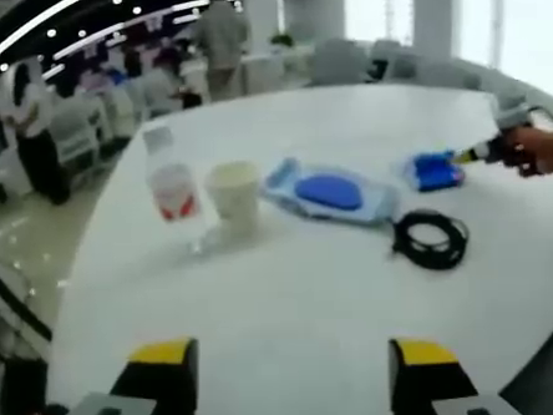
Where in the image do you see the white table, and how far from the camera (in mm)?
[316,314], 253 mm

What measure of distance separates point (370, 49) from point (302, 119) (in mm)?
2614

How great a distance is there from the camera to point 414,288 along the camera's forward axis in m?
0.261

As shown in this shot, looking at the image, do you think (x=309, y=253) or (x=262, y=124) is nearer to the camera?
(x=309, y=253)

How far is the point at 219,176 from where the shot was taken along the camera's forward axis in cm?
33.4

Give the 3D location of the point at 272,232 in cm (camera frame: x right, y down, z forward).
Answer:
(-0.6, 3.4, 36.2)

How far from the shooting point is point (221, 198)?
0.325 m

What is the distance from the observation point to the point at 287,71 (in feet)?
10.056

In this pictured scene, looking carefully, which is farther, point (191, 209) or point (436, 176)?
point (436, 176)

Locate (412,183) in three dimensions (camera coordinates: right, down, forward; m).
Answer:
(0.242, -0.047, 0.429)

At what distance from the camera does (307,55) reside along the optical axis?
299.8cm

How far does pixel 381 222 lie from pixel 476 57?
2.854 metres

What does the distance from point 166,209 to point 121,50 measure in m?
3.425

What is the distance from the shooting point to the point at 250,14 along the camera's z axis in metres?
4.425

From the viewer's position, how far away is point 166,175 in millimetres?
274

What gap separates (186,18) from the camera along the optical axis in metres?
2.507

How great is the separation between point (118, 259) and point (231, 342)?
23.0cm

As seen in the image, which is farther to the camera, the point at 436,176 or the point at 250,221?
the point at 436,176

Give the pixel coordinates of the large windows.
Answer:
[466,3]
